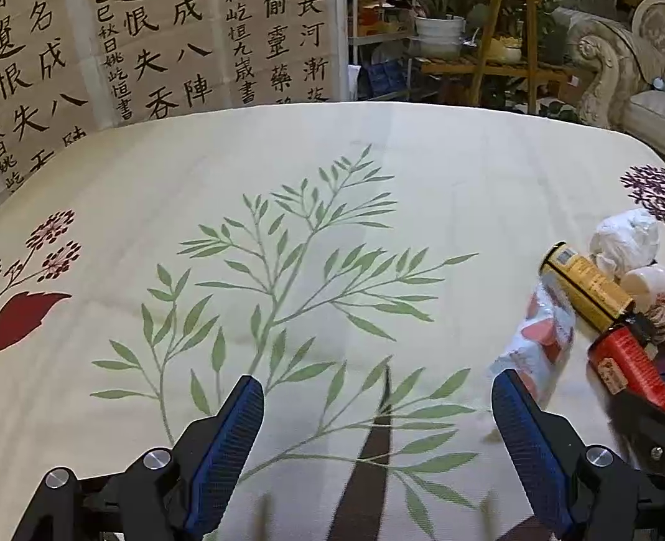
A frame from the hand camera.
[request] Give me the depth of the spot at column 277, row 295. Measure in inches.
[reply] about 7.7 inches
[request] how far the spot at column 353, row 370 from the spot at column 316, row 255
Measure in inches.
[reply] about 3.0 inches
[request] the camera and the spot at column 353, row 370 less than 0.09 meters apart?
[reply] no
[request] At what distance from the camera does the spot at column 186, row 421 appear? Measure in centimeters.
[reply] about 14.6 centimeters
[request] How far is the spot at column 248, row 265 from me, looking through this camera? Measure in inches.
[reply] about 8.4 inches
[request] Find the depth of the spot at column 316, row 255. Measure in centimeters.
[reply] about 21.4 centimeters
